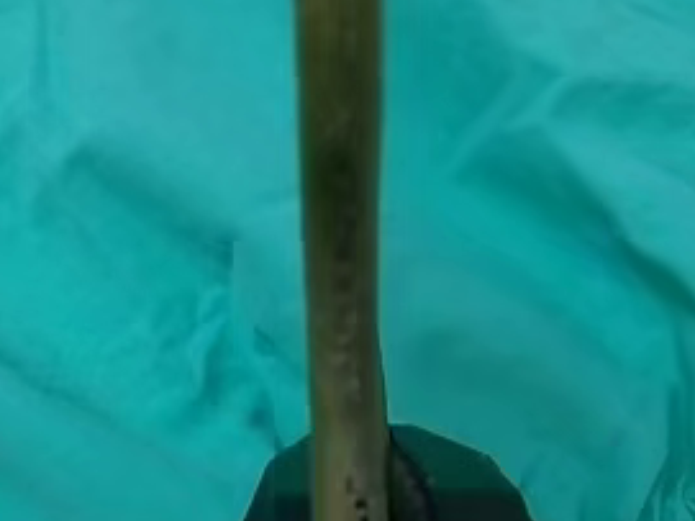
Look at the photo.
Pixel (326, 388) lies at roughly 0.076 m from the camera.
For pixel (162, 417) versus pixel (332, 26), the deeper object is pixel (162, 417).
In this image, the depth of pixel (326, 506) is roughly 0.073 m.
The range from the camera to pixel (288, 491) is 0.074 m.
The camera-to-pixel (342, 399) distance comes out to 0.076 m.
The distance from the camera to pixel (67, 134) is 0.156 m.
